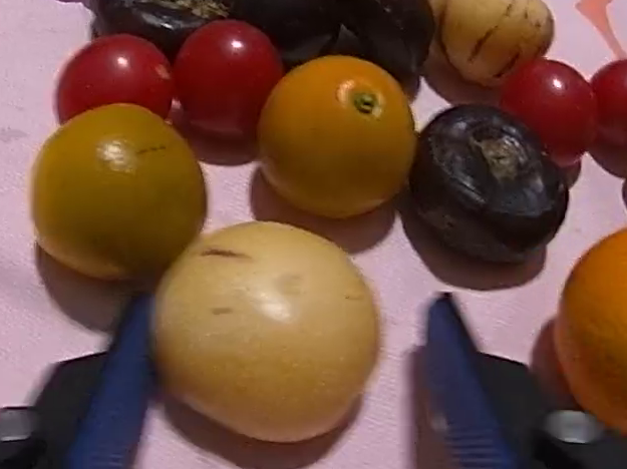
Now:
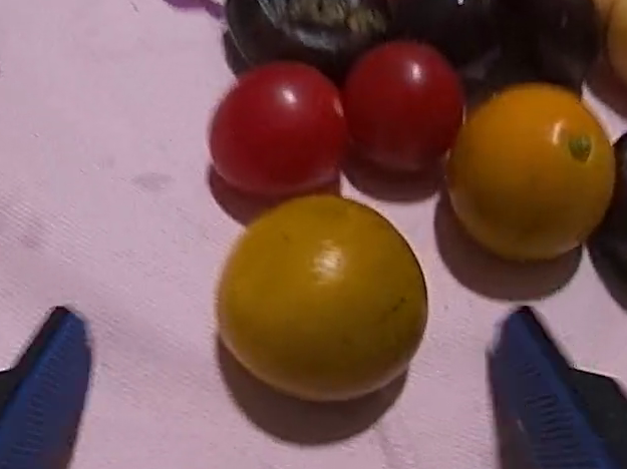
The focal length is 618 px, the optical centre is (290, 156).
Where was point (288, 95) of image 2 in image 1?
[120, 60]
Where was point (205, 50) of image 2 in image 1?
[74, 33]
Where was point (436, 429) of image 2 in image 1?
hidden
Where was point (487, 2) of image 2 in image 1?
out of view
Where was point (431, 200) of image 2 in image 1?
[251, 164]
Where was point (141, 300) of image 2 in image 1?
out of view
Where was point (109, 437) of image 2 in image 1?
out of view
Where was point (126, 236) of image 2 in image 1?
out of view
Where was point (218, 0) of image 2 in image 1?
out of view
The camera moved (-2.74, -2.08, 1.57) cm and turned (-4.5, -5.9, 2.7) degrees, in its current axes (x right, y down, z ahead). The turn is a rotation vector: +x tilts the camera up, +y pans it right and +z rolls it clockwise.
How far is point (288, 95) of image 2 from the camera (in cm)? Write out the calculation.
Match in image 1: (120, 60)
Lens distortion: too large to triangulate
Depth ≈ 12.8 cm
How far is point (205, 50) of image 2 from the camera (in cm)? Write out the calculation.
Match in image 1: (74, 33)
Lens distortion: too large to triangulate
Depth ≈ 17.2 cm
